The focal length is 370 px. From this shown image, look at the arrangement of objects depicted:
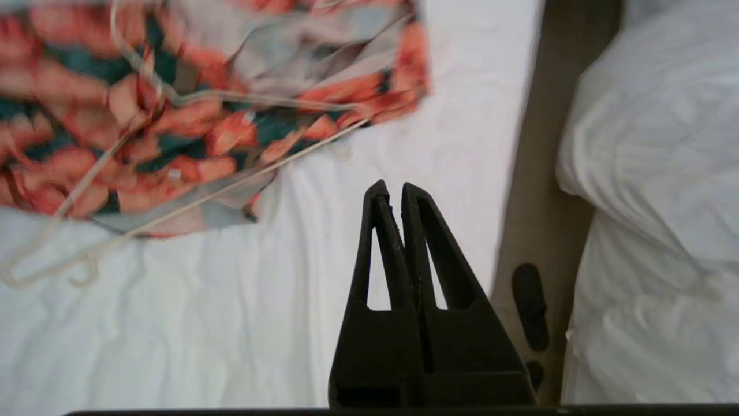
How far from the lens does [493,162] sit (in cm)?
54.3

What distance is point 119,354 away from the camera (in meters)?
0.357

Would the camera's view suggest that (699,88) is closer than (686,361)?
No

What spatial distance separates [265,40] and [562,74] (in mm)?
1290

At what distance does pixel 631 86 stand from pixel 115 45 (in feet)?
3.101

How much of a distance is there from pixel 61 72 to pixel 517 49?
594 millimetres

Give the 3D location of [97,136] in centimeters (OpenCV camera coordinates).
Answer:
(-26.6, -7.0, 35.5)

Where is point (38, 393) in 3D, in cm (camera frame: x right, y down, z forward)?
(-30.5, 16.8, 33.3)

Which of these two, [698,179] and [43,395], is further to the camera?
[698,179]

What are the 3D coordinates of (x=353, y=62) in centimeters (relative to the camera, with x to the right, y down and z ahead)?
(-2.4, -17.4, 44.3)

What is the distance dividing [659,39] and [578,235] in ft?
2.051

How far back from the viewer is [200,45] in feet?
1.288

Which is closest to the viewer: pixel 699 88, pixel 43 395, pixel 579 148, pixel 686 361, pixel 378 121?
pixel 43 395

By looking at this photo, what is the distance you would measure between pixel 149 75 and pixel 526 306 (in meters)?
1.124

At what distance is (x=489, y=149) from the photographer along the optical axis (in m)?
0.543

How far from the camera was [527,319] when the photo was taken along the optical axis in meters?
1.129

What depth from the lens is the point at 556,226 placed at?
1227mm

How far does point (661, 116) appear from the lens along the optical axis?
2.539 ft

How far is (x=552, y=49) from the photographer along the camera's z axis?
137.3 centimetres

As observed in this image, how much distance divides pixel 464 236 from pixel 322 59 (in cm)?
28.8

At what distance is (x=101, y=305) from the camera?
0.361 meters

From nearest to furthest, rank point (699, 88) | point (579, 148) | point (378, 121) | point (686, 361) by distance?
1. point (378, 121)
2. point (686, 361)
3. point (699, 88)
4. point (579, 148)

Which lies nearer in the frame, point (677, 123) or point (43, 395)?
point (43, 395)
